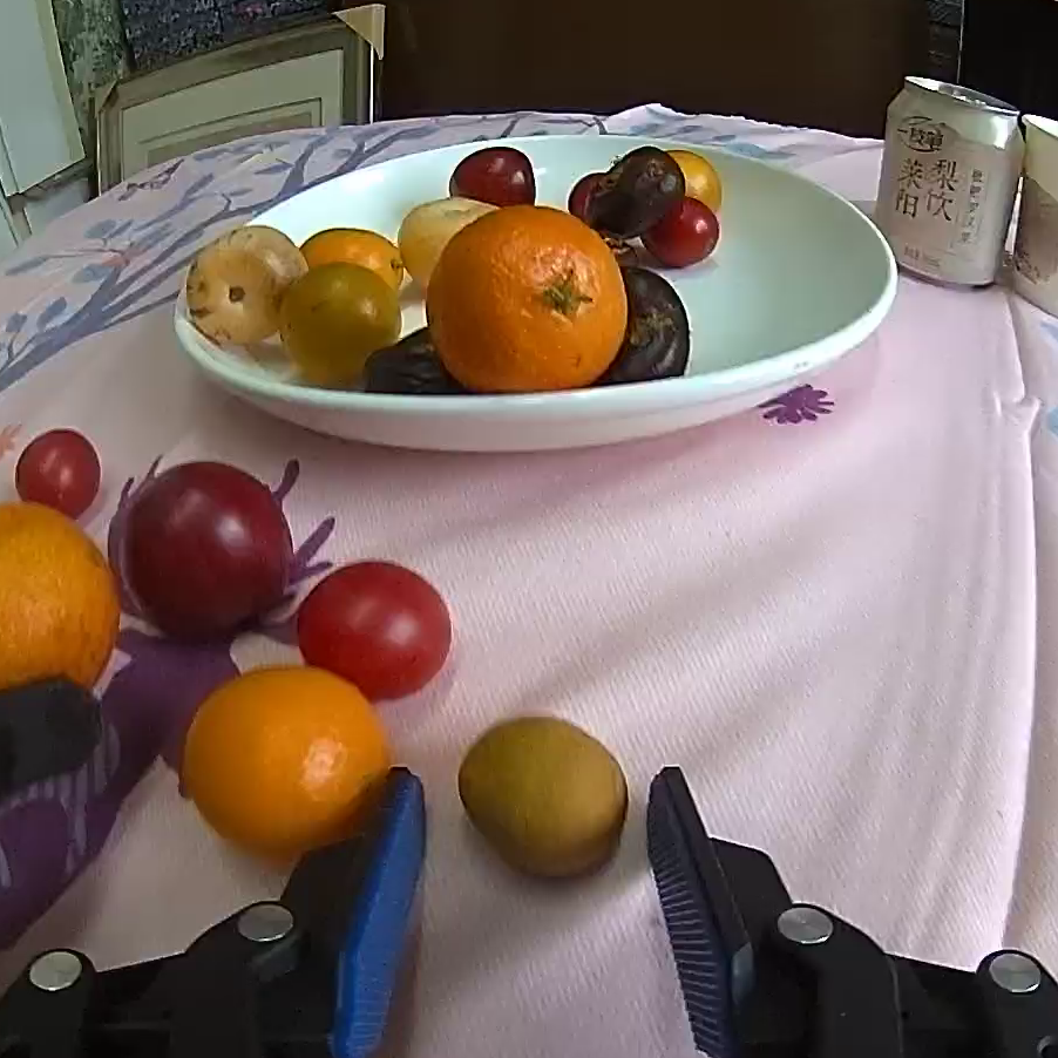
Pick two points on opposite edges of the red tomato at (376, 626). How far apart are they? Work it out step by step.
True size ≈ 2.9 cm
Edge pixels: (312, 591), (442, 663)
Apparent size = √((442 - 312)² + (663 - 591)²) = 149 px
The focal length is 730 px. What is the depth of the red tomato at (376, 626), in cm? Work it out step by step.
Distance = focal length · true size / apparent size = 730 · 2.9 / 149 = 14.2 cm
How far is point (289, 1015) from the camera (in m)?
0.066
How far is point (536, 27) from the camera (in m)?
0.814
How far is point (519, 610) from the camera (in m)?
0.160
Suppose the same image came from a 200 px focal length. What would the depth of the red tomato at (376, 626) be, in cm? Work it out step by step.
Distance = focal length · true size / apparent size = 200 · 2.9 / 149 = 3.9 cm
